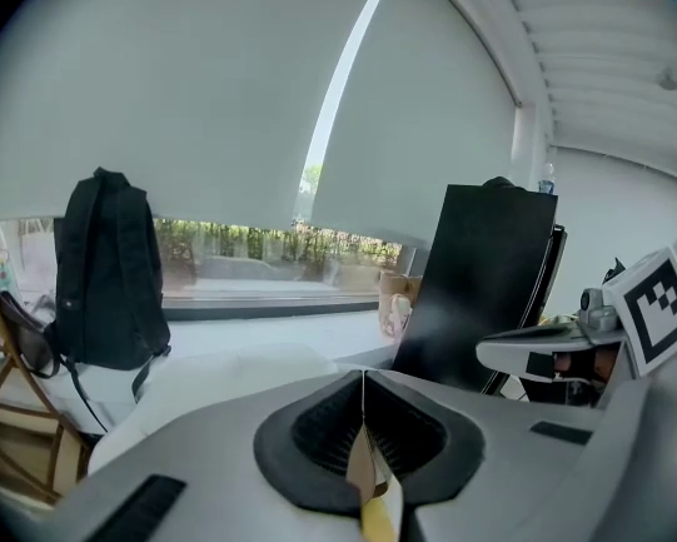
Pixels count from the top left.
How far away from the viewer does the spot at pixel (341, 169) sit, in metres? 0.634 m
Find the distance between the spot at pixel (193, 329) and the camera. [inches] 22.5 in
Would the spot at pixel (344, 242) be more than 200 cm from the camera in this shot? No
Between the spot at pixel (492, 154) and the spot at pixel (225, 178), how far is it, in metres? 1.789 m
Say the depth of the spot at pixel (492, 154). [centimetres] 108.7 cm
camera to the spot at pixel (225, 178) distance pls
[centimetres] 50.5 cm
